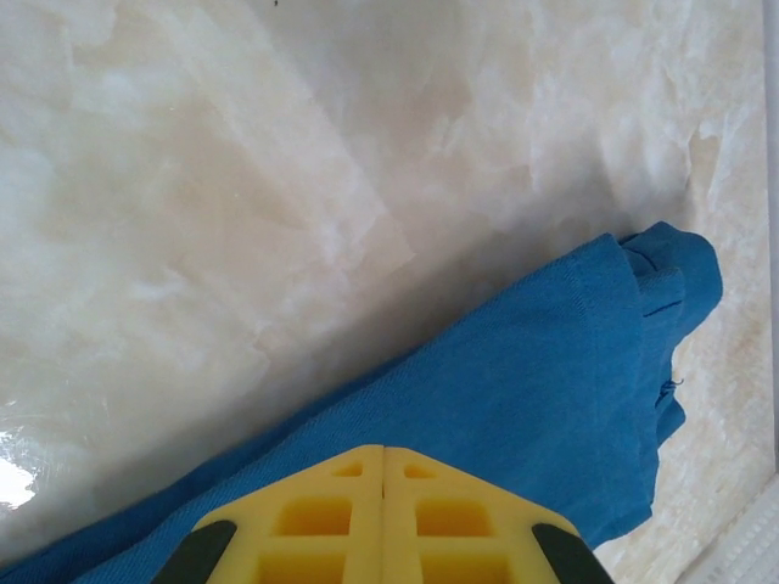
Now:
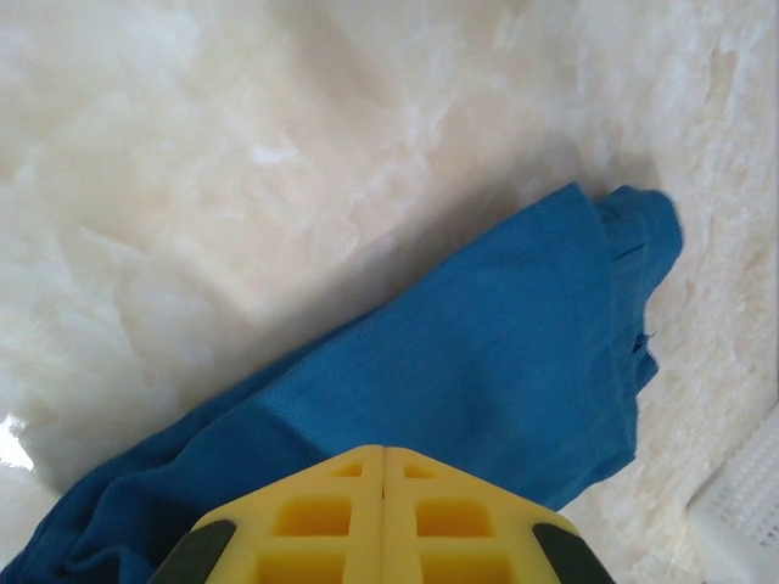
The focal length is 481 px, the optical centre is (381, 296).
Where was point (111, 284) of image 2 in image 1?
out of view
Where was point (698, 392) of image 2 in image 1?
[684, 473]
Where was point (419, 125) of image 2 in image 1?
[336, 239]
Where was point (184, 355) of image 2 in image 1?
[52, 502]
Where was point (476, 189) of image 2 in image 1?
[411, 299]
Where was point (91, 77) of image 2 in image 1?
out of view
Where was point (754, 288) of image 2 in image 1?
[746, 367]
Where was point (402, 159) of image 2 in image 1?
[316, 277]
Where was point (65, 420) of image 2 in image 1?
out of view
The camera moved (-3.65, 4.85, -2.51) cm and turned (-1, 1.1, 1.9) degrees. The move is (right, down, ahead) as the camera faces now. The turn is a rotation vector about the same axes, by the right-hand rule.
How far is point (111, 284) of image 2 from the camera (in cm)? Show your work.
In image 1: out of view, so can't triangulate
Depth by eye ≈ 16.4 cm
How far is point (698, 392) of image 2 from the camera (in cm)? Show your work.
In image 1: (684, 473)
Lens distortion: small
Corrected for the turn = (684, 473) rotated by (1, -1.1, -1.9) degrees = (675, 452)
Disparity in y = 452 - 392 = 60 px
Pixels from centre = 452 - 296 = 156 px
Depth = (focal length × move down - pixels from centre × move ahead) / disparity = (481 × 4.85 - 156 × (-2.51)) / 60 = (2332.85 - (-391.56)) / 60 = 2724.41 / 60 = 45.4 cm
